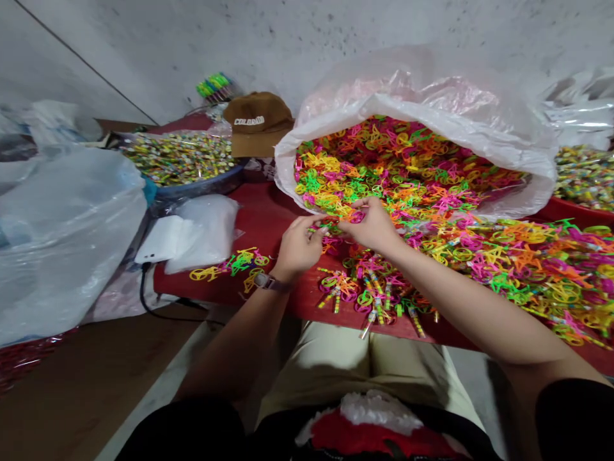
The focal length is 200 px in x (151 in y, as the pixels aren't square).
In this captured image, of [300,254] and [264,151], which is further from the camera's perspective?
[264,151]

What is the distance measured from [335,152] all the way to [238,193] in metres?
0.34

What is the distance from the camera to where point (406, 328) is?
33.8cm

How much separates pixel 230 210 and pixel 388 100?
0.47 meters

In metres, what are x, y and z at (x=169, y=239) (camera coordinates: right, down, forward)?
(-0.305, 0.026, 0.514)

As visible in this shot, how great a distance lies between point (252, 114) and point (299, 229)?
432mm

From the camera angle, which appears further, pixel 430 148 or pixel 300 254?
pixel 430 148

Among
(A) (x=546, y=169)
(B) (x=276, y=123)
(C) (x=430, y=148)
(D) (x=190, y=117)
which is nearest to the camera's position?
(A) (x=546, y=169)

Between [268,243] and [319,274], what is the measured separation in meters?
0.16

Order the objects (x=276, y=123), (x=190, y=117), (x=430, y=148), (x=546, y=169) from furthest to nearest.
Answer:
(x=190, y=117), (x=276, y=123), (x=430, y=148), (x=546, y=169)

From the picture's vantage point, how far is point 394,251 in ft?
0.87

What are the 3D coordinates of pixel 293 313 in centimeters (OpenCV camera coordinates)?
(-2.3, 20.7, 38.9)

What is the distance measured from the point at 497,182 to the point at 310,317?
58.6 centimetres

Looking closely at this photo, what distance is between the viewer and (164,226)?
0.54 m

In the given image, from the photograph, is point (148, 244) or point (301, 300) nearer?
point (301, 300)

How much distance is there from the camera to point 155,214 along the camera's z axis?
22.91 inches

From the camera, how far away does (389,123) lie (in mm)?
420

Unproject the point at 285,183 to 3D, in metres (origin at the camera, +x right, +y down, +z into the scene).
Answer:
(-0.047, -0.147, 0.486)

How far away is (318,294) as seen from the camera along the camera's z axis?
399 millimetres

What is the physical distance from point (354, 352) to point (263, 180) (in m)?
0.67

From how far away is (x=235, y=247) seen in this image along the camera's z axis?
1.658 ft

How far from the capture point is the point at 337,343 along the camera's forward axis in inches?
16.70

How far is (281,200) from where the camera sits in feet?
2.07
